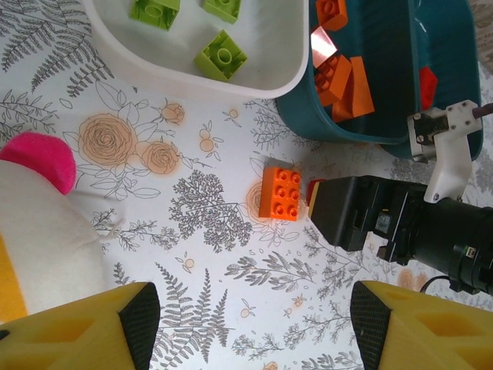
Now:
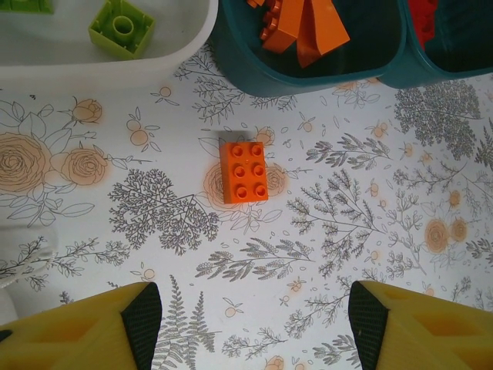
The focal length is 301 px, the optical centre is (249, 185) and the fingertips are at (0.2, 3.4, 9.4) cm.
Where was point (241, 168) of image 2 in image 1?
[283, 190]
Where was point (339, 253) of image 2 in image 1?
[334, 281]
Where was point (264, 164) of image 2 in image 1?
[298, 191]
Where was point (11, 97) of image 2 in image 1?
[119, 86]
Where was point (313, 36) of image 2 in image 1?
[350, 101]
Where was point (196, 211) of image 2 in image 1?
[236, 218]
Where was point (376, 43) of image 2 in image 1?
[391, 119]
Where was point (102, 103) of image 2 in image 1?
[185, 109]
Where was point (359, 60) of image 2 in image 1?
[375, 128]
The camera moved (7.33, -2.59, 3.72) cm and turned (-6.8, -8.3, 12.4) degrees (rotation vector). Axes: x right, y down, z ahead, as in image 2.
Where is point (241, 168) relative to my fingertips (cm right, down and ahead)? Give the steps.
In image 1: (283, 190)
Lens distortion: small
Without the rotation = (283, 190) rotated by (6.8, 8.3, -12.4) degrees = (325, 142)
Disparity in x = 325 − 241 = 84 px
Pixels from centre = 325 − 249 = 76 px
Depth = (focal length × move right − pixels from centre × move ahead) / disparity = (301 × 7.33 − 76 × 3.72) / 84 = (2206.33 − 282.72) / 84 = 1923.61 / 84 = 22.9 cm
Right of the camera = (x − centre x) × depth / focal length = (241 − 249) × 22.9 / 301 = -0.6 cm
Down from the camera = (y − centre y) × depth / focal length = (168 − 185) × 22.9 / 301 = -1.3 cm
Offset = (right, down, depth) − fingertips = (-0.6, -1.3, 22.9) − (0.2, 3.4, 9.4) = (-0.8, -4.7, 13.5) cm
Between the fingers? no
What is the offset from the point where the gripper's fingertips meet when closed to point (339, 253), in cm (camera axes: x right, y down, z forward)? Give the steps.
In image 1: (334, 281)
Lens distortion: small
Without the rotation = (334, 281) rotated by (6.8, 8.3, -12.4) degrees = (396, 222)
Disparity in x = 396 − 339 = 57 px
Pixels from centre = 396 − 249 = 147 px
Depth = (focal length × move right − pixels from centre × move ahead) / disparity = (301 × 7.33 − 147 × 3.72) / 57 = (2206.33 − 546.84) / 57 = 1659.49 / 57 = 29.1 cm
Right of the camera = (x − centre x) × depth / focal length = (339 − 249) × 29.1 / 301 = 8.7 cm
Down from the camera = (y − centre y) × depth / focal length = (253 − 185) × 29.1 / 301 = 6.6 cm
Offset = (right, down, depth) − fingertips = (8.7, 6.6, 29.1) − (0.2, 3.4, 9.4) = (8.5, 3.2, 19.7) cm
Between the fingers? no
